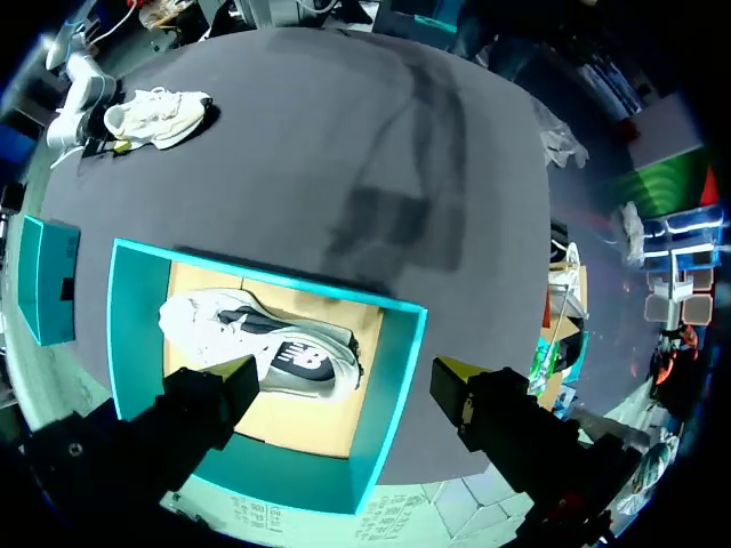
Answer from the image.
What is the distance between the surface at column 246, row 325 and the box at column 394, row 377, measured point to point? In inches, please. 6.9 inches
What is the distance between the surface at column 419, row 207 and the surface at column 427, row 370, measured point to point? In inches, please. 10.2 inches
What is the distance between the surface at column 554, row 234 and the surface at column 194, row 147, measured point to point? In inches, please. 49.6 inches
